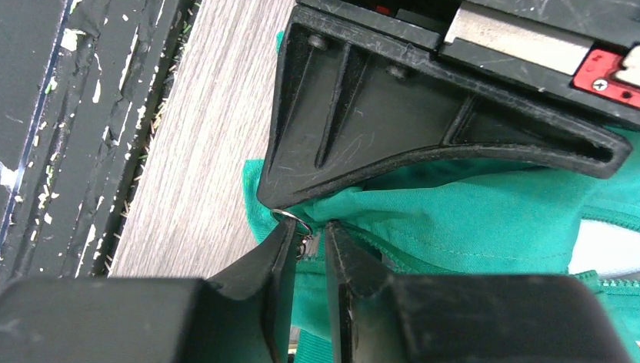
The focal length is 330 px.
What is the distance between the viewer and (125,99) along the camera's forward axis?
20.6 cm

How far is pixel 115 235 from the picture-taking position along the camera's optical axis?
8.51 inches

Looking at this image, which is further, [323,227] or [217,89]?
[217,89]

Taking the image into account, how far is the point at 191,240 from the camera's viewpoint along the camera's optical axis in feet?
0.72

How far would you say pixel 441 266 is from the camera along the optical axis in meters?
0.12

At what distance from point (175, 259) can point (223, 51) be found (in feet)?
0.45

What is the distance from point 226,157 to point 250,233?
53 millimetres

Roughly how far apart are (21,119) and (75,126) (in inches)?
1.24

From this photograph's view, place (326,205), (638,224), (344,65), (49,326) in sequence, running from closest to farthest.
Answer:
(49,326) → (344,65) → (326,205) → (638,224)

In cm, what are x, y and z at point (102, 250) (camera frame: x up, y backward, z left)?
(-4.5, -21.6, 14.4)

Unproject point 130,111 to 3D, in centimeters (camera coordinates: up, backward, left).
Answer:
(4.4, -20.7, 12.0)

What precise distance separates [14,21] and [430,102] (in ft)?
0.80

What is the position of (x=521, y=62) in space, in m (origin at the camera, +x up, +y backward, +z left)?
(0.027, -0.076, -0.046)

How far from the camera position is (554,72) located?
0.241 feet

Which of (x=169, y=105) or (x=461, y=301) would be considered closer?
(x=461, y=301)

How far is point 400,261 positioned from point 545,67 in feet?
0.27

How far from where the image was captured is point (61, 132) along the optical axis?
205 millimetres

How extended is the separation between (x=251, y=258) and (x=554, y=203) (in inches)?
3.92

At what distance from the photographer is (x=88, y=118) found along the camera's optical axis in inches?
8.10

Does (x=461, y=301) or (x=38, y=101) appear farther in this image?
(x=38, y=101)

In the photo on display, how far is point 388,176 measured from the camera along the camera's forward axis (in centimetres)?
13.6

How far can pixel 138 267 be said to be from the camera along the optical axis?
0.718 feet

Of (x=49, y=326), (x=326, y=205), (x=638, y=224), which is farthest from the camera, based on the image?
(x=638, y=224)
